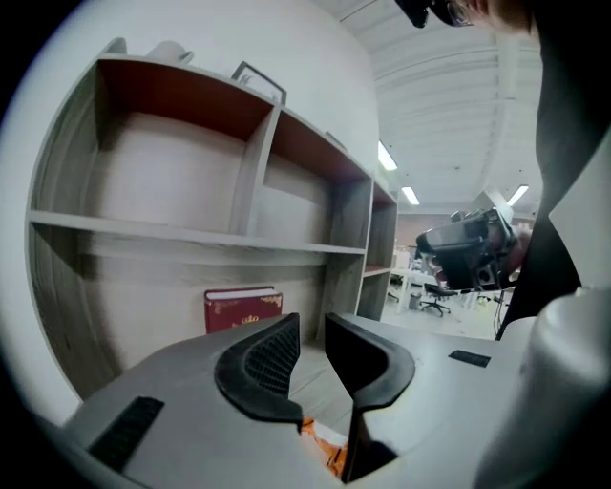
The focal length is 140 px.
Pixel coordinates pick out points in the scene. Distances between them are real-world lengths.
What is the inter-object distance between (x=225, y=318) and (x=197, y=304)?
7.0 cm

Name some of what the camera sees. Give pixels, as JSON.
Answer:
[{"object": "pack", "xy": [320, 440]}]

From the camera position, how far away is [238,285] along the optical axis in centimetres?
29.4

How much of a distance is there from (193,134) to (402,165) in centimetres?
362.5

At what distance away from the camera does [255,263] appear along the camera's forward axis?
312 millimetres

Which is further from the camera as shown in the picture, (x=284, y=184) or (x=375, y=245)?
(x=375, y=245)

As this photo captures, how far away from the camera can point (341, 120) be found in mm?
463

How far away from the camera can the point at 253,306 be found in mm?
273

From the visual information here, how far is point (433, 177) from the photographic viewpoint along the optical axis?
2577 mm

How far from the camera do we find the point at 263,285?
33.4cm

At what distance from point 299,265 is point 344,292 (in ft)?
0.518

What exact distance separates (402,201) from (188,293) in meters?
5.459

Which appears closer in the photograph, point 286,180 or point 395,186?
point 286,180

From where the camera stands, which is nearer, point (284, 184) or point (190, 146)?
point (190, 146)

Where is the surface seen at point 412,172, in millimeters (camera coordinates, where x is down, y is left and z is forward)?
(-1668, -2403, 2712)

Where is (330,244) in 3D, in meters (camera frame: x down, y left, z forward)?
(0.002, -0.072, 0.469)

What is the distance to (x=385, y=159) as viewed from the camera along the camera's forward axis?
191.1cm

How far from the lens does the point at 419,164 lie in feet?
7.732
